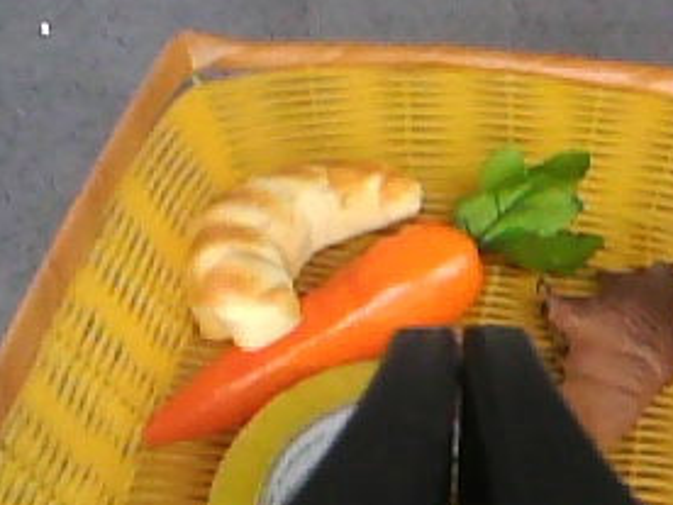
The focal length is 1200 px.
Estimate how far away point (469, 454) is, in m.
0.094
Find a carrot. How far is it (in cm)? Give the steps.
Pixel: (420, 274)
Endpoints: (169, 400), (476, 252)
Size in the image = √((476 − 169)² + (400 − 252)²) = 341 px
True size ≈ 12.8 cm
Depth = focal length × true size ÷ size in the image = 1200 × 12.8 ÷ 341 = 45.0 cm
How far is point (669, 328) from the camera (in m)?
0.457
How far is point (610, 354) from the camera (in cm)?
45.0
